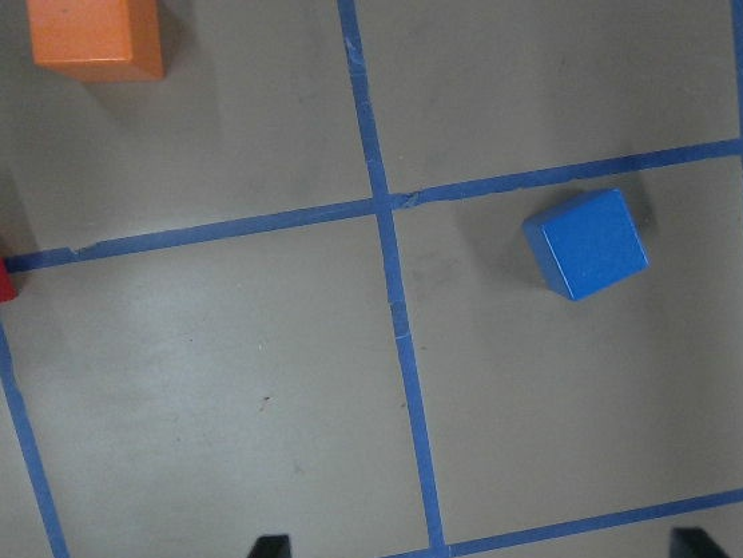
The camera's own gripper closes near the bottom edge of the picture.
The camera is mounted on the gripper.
Prompt: Is the blue block seen at (x=585, y=246) right of the gripper or left of it?
A. right
B. left
Response: A. right

Prompt: Is the blue block seen at (x=585, y=246) still farther away than 300 millimetres along the line the tool tip is pointing?
A. Yes
B. No
Response: B. No

